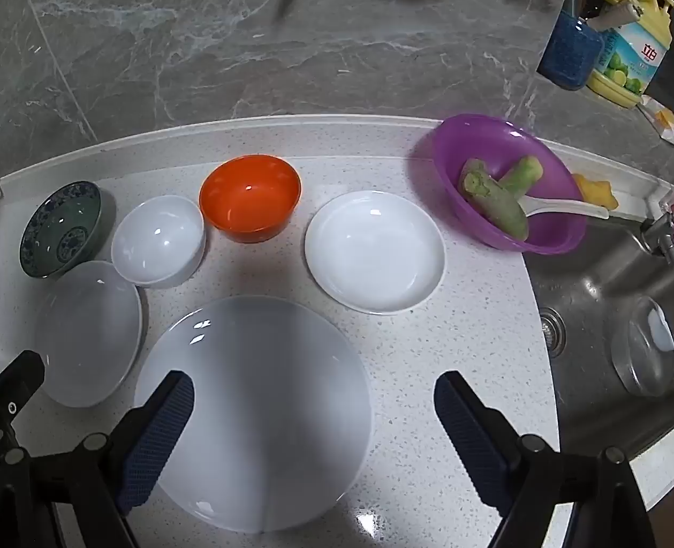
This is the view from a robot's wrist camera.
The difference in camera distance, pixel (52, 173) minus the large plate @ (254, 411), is 0.074 m.
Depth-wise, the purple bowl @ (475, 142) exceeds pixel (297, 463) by 0.131 m.
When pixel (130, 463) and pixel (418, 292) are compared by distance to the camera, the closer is pixel (130, 463).
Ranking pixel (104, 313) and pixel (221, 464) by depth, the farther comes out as pixel (104, 313).
